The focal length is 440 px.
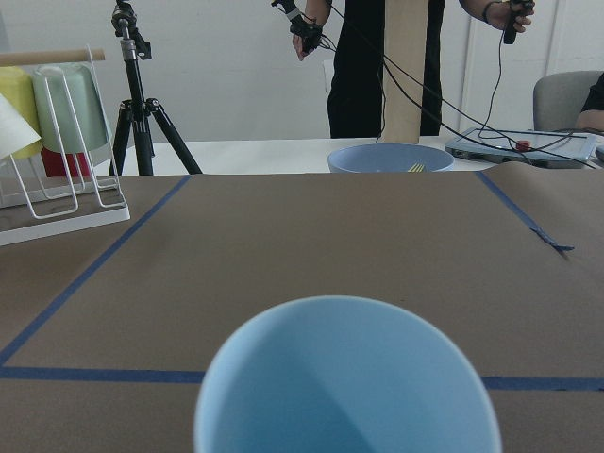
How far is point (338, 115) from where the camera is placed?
5.115 ft

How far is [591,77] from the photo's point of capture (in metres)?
1.395

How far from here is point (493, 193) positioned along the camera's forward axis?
513mm

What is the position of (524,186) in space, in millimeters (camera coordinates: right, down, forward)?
(266, -51, 527)

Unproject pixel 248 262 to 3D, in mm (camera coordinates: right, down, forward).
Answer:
(-47, 29, 380)

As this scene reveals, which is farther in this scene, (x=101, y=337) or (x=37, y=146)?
(x=37, y=146)

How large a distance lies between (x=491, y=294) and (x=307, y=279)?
0.453 ft

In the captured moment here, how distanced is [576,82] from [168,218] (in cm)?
146.2

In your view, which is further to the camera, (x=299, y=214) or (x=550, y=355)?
(x=299, y=214)

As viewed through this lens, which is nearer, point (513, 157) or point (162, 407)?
point (162, 407)

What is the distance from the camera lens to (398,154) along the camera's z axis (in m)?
0.770

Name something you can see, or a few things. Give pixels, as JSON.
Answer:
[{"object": "cup", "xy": [345, 377]}]

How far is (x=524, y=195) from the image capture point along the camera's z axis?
50.0 centimetres

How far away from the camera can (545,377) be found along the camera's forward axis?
24.5 centimetres

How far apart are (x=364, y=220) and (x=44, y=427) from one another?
32.5 cm

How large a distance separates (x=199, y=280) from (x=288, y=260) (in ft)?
0.252

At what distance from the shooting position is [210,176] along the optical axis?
0.616m

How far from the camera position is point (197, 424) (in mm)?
144
